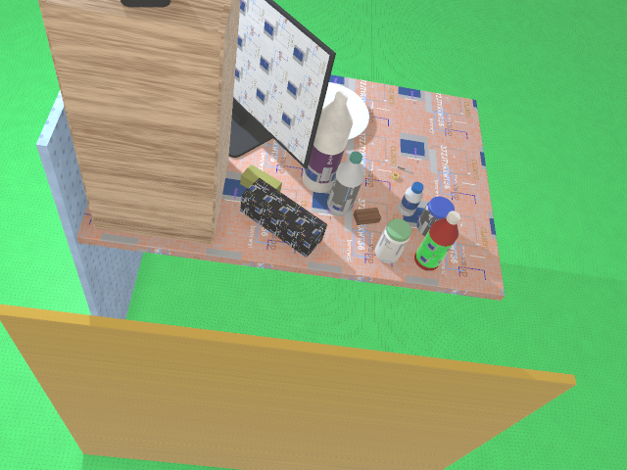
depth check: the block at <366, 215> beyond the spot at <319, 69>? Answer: Yes
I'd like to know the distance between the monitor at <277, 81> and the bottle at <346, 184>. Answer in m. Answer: 0.3 metres
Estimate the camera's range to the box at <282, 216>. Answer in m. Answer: 1.4 metres
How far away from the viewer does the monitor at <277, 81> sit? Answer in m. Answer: 1.4 metres
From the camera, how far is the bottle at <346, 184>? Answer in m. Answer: 1.4 metres
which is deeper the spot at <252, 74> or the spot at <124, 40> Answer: The spot at <252, 74>
